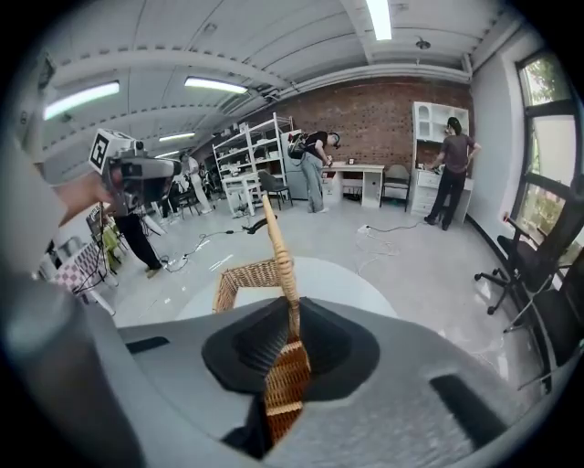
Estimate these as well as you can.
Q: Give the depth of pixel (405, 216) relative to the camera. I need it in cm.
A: Its depth is about 189.4 cm.
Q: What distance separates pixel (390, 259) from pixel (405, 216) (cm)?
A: Estimated: 125.4 cm.
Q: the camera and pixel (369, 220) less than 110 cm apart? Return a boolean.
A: False
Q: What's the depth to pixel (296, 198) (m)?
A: I'd estimate 3.275 m.
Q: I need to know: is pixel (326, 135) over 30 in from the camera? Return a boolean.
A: True
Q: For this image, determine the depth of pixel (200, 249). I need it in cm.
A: Somewhere near 179.7 cm.
